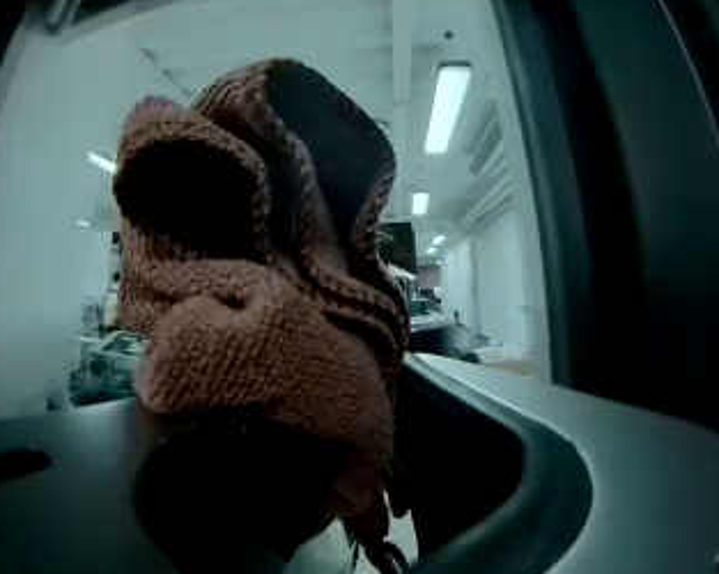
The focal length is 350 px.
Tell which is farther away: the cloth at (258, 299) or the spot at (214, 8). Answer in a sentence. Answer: Comparing the spot at (214, 8) and the cloth at (258, 299), the more distant object is the spot at (214, 8).
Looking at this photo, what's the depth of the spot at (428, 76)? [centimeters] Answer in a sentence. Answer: The distance between the lens and the spot at (428, 76) is 202.4 centimeters.
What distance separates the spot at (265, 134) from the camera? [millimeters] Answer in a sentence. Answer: Measured from the camera, the spot at (265, 134) is 67 millimeters away.
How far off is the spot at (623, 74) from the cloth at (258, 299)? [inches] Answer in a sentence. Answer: The spot at (623, 74) lies at a distance from the cloth at (258, 299) of about 6.9 inches.
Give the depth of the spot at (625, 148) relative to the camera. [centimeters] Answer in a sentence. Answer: The camera sees the spot at (625, 148) at a depth of 12.7 centimeters.
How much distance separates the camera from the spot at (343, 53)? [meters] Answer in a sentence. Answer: The depth of the spot at (343, 53) is 1.817 meters.
